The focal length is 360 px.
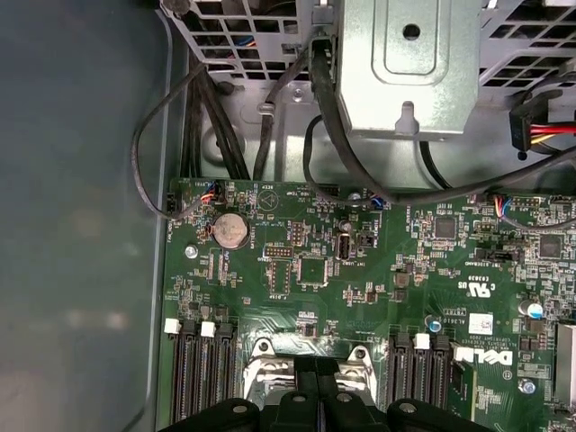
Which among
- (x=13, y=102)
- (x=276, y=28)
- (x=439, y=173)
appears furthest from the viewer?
(x=439, y=173)

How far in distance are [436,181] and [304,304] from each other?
0.347 ft

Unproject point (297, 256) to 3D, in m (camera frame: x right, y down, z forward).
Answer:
(0.006, 0.020, 0.208)

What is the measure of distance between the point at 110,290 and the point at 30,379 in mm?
51

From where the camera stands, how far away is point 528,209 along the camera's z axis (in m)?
0.20

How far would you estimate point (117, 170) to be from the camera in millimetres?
164

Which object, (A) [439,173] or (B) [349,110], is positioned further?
(A) [439,173]

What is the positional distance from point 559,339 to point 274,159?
19.0 cm

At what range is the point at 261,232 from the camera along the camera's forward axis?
0.687ft

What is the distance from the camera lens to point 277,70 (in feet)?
0.67

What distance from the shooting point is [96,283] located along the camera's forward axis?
5.97 inches

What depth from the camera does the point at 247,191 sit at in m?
0.21

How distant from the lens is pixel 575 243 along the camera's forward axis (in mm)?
197

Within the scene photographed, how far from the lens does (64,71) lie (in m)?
0.13

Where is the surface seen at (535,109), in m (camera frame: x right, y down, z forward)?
(0.113, -0.051, 0.161)

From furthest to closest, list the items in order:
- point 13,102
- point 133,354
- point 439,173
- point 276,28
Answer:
point 439,173, point 133,354, point 276,28, point 13,102

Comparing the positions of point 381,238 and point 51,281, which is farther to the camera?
point 381,238

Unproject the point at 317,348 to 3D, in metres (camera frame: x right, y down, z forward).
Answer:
(0.018, 0.073, 0.205)

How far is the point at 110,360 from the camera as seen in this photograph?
0.17 metres

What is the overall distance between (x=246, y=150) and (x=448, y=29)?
0.14 metres

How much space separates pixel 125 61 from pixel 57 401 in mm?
146

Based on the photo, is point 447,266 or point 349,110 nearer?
point 349,110

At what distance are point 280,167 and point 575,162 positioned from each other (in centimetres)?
16.8
